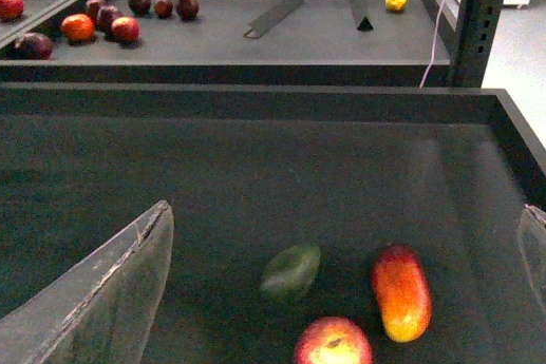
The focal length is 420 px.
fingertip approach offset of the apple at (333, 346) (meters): 0.175
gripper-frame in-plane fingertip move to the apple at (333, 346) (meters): right by 0.014; down by 0.331
